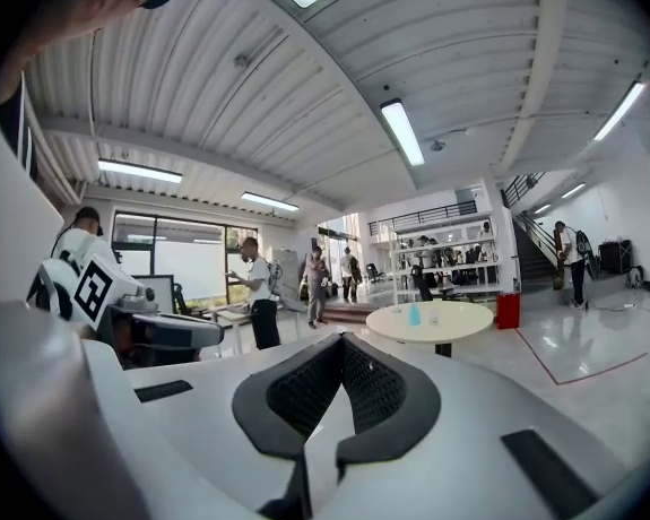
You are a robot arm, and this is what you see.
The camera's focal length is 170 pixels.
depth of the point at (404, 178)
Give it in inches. 117.1 in.
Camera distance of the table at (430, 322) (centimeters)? 102.7 cm.
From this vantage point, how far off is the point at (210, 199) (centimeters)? 334.4 cm.
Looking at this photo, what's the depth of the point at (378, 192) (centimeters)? 365.6 cm.
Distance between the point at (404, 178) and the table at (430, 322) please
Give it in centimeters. 298.1 cm.
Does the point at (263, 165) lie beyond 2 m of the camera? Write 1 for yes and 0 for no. 1
